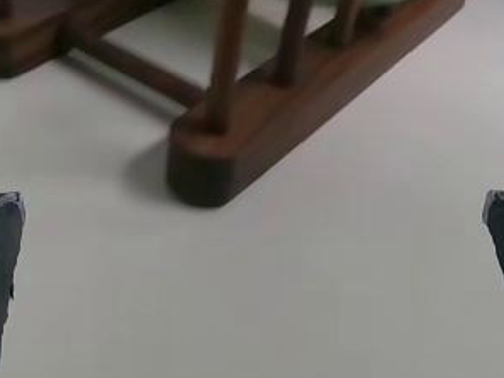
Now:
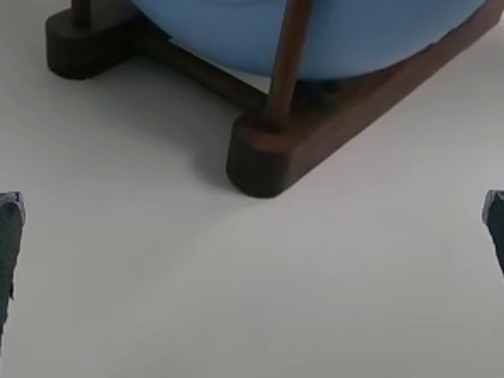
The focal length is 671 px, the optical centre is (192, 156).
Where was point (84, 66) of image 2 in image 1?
[7, 65]
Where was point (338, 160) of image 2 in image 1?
[290, 163]
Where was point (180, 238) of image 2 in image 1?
[110, 259]
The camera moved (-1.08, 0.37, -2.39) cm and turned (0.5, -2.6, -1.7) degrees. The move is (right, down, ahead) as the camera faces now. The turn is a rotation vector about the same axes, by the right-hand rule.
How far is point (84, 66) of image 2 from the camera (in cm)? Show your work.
Match in image 1: (7, 65)
Lens distortion: small
With the camera's turn undone = (7, 65) rotated by (-0.5, 2.6, 1.7) degrees = (42, 67)
Disparity in x = 42 - 84 = -42 px
Pixels from centre = 42 - 192 = -150 px
Depth = (focal length * move right - pixels from centre * move ahead) / disparity = (671 * (-1.08) - (-150) * (-2.39)) / (-42) = (-724.68 - 358.5) / (-42) = -1083.18 / (-42) = 25.8 cm
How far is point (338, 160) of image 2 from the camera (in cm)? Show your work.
Match in image 1: (290, 163)
Lens distortion: small
With the camera's turn undone = (290, 163) rotated by (-0.5, 2.6, 1.7) degrees = (321, 172)
Disparity in x = 321 - 338 = -17 px
Pixels from centre = 321 - 192 = 129 px
Depth = (focal length * move right - pixels from centre * move ahead) / disparity = (671 * (-1.08) - 129 * (-2.39)) / (-17) = (-724.68 - (-308.31)) / (-17) = -416.37 / (-17) = 24.5 cm
